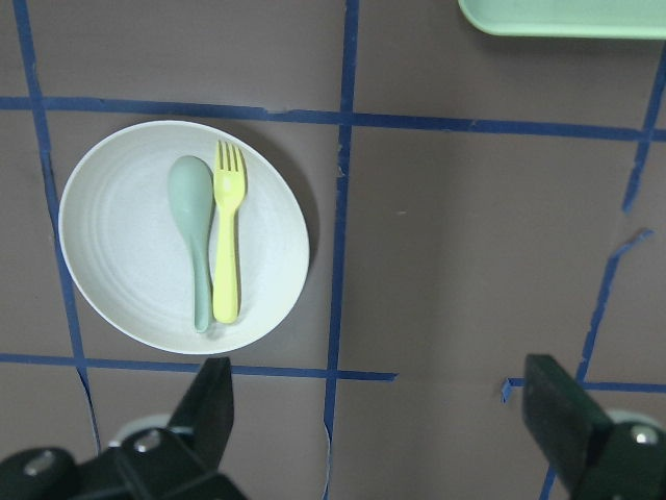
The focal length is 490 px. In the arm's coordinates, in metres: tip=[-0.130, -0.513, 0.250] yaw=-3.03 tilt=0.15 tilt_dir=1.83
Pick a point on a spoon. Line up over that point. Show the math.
Spoon: at (190, 177)
Spot straight below the gripper: (354, 187)
Error right in the image ≈ -0.129 m
Error up in the image ≈ 0.013 m
Image right, in the arm's axes = (cos(yaw), sin(yaw)) = (cos(-3.03), sin(-3.03)) = (-0.994, -0.111)
Image up, in the arm's axes = (-sin(yaw), cos(yaw)) = (0.111, -0.994)
Move = error right × image right + error up × image up = -0.129 × (-0.994, -0.111) + 0.013 × (0.111, -0.994) = (0.130, 0.001) m
Goal = tip + move = (-0.130, -0.513) + (0.130, 0.001) = (0.000, -0.512) m
Distance to move = √(0.130² + 0.001²) = 0.130 m
Already lined up (within 0.02 m)? 0.130 ≥ 0.02, so no
